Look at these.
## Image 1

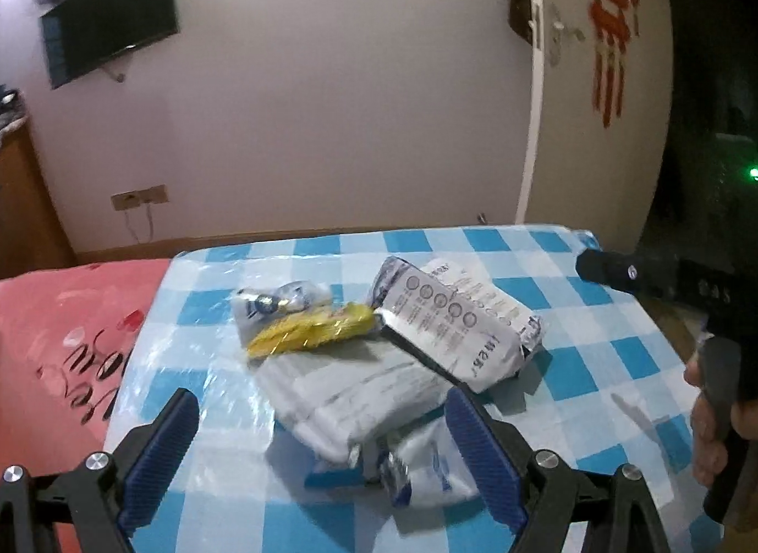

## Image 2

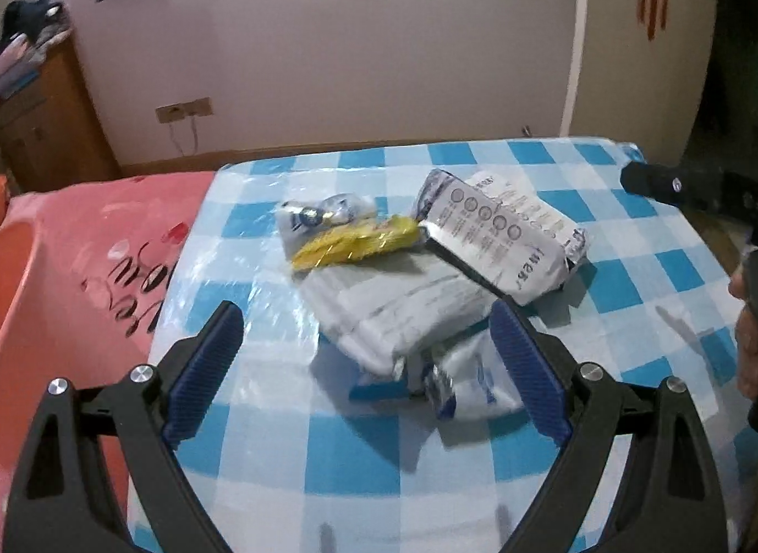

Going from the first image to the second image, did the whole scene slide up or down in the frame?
up
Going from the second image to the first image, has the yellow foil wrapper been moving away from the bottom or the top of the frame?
the top
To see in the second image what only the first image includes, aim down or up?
up
